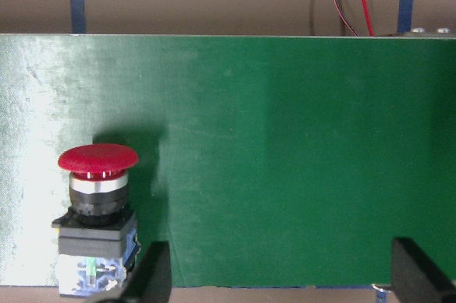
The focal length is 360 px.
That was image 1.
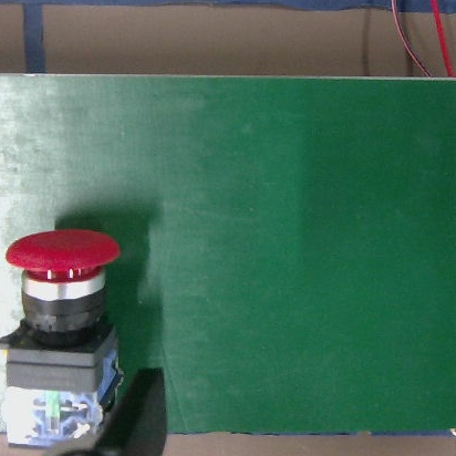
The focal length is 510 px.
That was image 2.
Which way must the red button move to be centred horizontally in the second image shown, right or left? Right
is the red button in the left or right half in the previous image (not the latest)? Left
